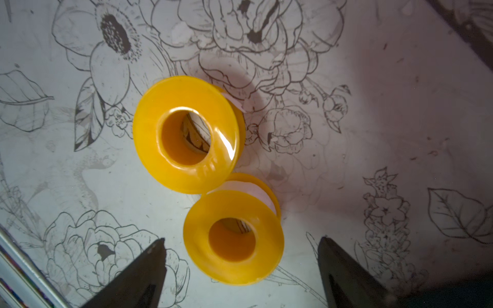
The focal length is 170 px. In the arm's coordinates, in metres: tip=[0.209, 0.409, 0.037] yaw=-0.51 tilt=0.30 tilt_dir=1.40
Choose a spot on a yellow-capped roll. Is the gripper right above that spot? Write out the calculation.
Yellow-capped roll: at (238, 257)
Going straight down, the gripper lands at: (247, 220)
Offset right in the image ≈ -0.004 m
Offset up in the image ≈ -0.010 m
Image right, in the arm's axes = (cos(yaw), sin(yaw)) = (cos(-0.51), sin(-0.51)) = (0.873, -0.488)
Image up, in the arm's axes = (-sin(yaw), cos(yaw)) = (0.488, 0.873)
Move = offset right · image right + offset up · image up = -0.004 · (0.873, -0.488) + (-0.010) · (0.488, 0.873) = (-0.008, -0.007) m
New position = tip + move = (0.209, 0.409) + (-0.008, -0.007) = (0.201, 0.402) m
Length of the move = √((-0.008)² + (-0.007)²) = 0.011 m
Lined up (within 0.02 m)? 0.011 < 0.02, so yes
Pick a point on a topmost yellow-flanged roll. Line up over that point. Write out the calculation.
Topmost yellow-flanged roll: at (190, 171)
Going straight down, the gripper lands at: (247, 220)
Offset right in the image ≈ -0.030 m
Offset up in the image ≈ 0.039 m
Image right, in the arm's axes = (cos(yaw), sin(yaw)) = (cos(-0.51), sin(-0.51)) = (0.873, -0.488)
Image up, in the arm's axes = (-sin(yaw), cos(yaw)) = (0.488, 0.873)
Move = offset right · image right + offset up · image up = -0.030 · (0.873, -0.488) + 0.039 · (0.488, 0.873) = (-0.007, 0.049) m
New position = tip + move = (0.209, 0.409) + (-0.007, 0.049) = (0.202, 0.458) m
Length of the move = √((-0.007)² + 0.049²) = 0.049 m
Already lined up (within 0.02 m)? 0.049 ≥ 0.02, so no
